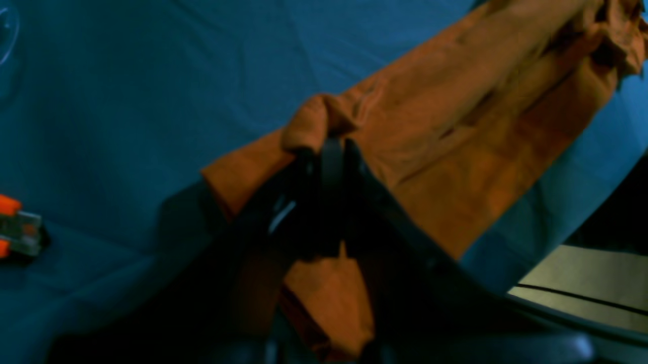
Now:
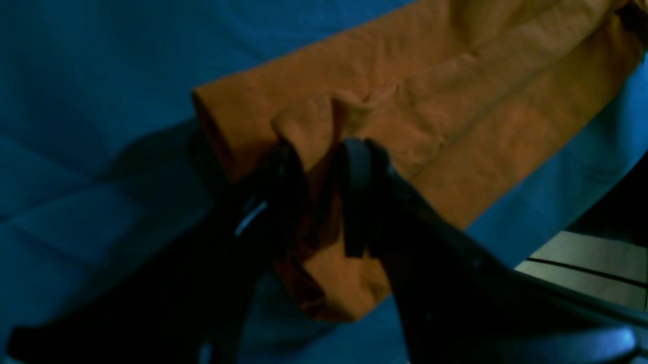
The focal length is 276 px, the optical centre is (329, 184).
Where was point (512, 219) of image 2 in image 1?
[496, 252]
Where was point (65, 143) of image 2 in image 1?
[116, 226]
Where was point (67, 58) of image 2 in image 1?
[118, 160]
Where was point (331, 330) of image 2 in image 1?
out of view
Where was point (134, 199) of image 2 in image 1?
[170, 266]
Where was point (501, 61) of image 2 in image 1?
[468, 120]
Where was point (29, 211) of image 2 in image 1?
[89, 283]
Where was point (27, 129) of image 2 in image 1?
[87, 218]
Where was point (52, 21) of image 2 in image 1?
[106, 133]
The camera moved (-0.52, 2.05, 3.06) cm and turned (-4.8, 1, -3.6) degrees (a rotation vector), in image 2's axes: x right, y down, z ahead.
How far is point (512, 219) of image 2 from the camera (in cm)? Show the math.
In image 1: (496, 252)
Lens distortion: small
Without the rotation = (496, 252) rotated by (4.8, -1, 3.6) degrees = (483, 237)
Disparity in x = 483 - 512 = -29 px
Pixels from centre = 483 - 329 = 154 px
Depth = (focal length · move right - pixels from centre · move ahead) / disparity = (276 · (-0.52) - 154 · 3.06) / (-29) = (-143.52 - 471.24) / (-29) = -614.76 / (-29) = 21.2 cm
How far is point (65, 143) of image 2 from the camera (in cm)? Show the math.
In image 1: (116, 226)
Lens distortion: small
Without the rotation = (116, 226) rotated by (4.8, -1, 3.6) degrees = (108, 189)
Disparity in y = 189 - 143 = 46 px
Pixels from centre = 189 - 184 = 5 px
Depth = (focal length · move down - pixels from centre · move ahead) / disparity = (276 · 2.05 - 5 · 3.06) / 46 = (565.8 - 15.3) / 46 = 550.5 / 46 = 12.0 cm
